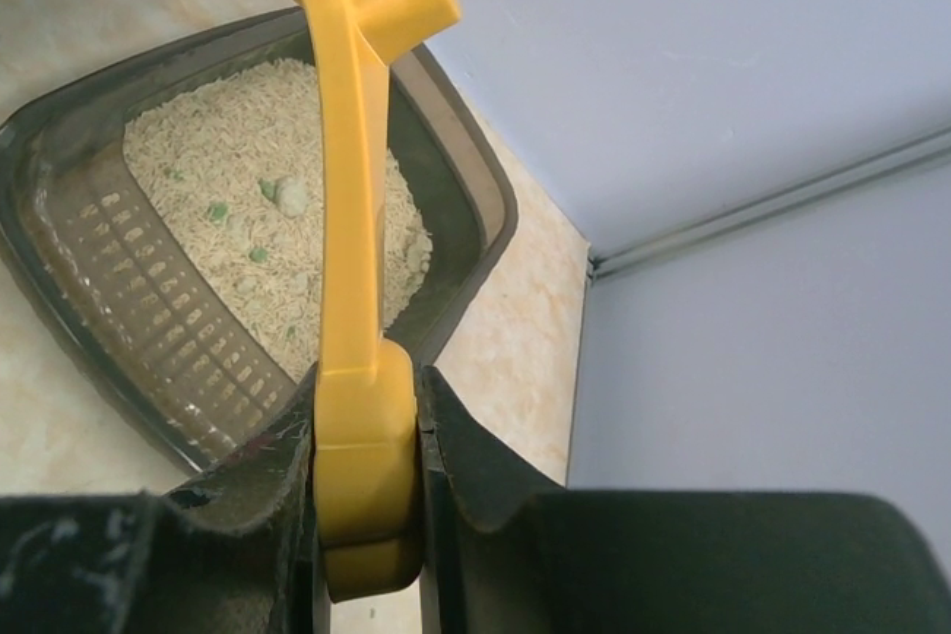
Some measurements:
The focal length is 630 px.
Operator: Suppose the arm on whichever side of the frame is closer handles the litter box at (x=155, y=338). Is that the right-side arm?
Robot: No.
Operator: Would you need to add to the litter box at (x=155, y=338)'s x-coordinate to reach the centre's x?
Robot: Yes.
